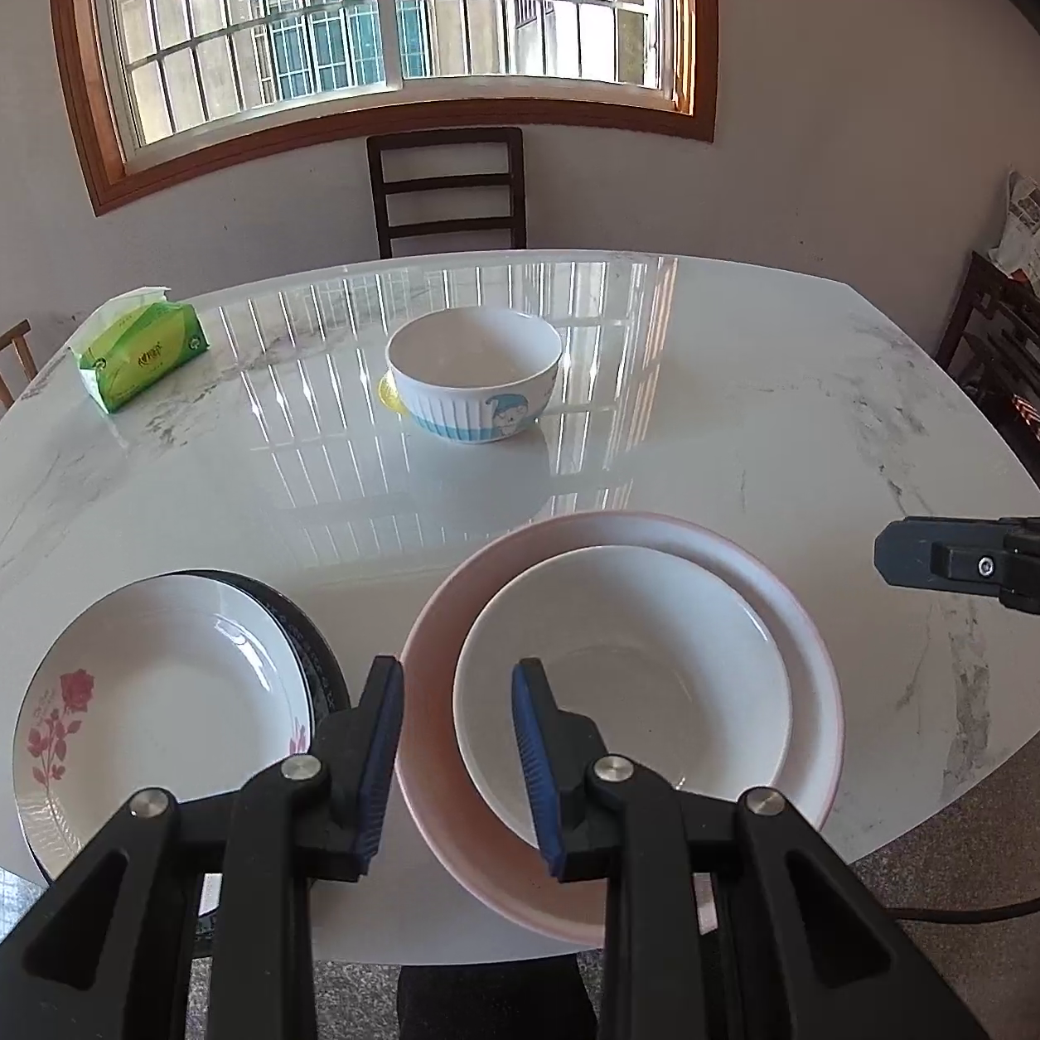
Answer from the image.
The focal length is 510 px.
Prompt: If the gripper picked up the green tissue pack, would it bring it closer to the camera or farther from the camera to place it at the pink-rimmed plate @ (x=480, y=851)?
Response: closer

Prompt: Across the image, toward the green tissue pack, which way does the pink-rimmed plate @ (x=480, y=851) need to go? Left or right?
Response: left

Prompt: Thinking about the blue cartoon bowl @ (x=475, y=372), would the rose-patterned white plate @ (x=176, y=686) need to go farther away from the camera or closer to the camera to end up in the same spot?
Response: farther

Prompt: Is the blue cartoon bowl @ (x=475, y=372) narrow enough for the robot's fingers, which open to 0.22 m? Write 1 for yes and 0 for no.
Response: 1

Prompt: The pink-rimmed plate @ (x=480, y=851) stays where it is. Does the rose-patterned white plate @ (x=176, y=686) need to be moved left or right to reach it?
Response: right

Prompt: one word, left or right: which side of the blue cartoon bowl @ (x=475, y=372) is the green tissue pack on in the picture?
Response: left

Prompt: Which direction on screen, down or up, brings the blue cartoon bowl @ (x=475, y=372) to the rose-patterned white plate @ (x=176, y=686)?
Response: down

